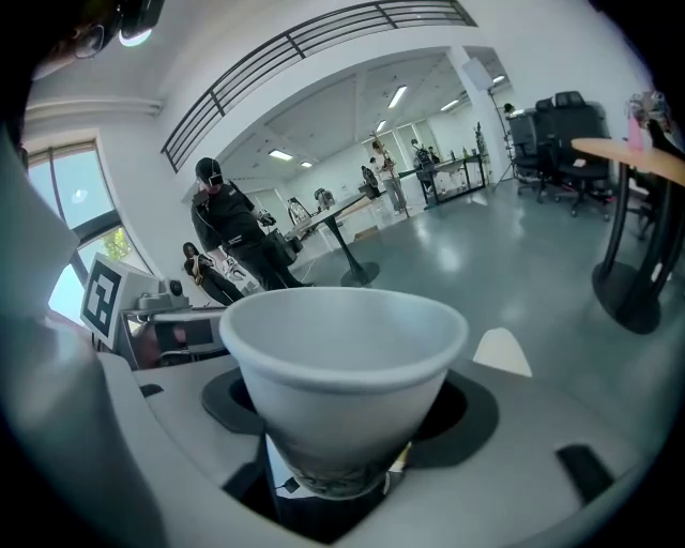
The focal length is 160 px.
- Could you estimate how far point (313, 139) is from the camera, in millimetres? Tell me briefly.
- Seen from the camera, point (313, 139) lies at a depth of 3754 mm.
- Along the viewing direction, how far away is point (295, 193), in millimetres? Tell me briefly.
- Point (295, 193) sits 6280 mm from the camera.
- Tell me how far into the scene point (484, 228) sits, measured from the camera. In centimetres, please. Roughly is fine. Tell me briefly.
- Point (484, 228) lies at roughly 120 cm from the camera.
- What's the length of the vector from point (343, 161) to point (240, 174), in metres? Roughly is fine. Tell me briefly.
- The vector from point (343, 161) to point (240, 174) has a length of 3.97 m.
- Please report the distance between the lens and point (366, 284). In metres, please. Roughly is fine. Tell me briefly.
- Point (366, 284) lies at roughly 1.43 m from the camera.
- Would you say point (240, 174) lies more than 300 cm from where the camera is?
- Yes.
